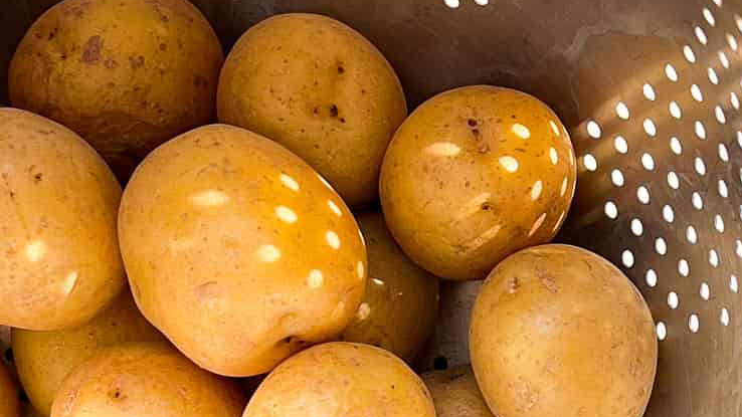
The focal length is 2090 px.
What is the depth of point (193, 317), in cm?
33.4
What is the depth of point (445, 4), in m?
0.381
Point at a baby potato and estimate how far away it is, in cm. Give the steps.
Pixel: (238, 249)
Endpoints: (139, 169), (338, 333)
Apparent size = sqrt((338 - 139)^2 + (333 - 169)^2) = 258 px
True size: about 4.2 cm
Depth = focal length * true size / apparent size = 2090 * 4.2 / 258 = 34.0 cm
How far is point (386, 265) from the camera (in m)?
0.380
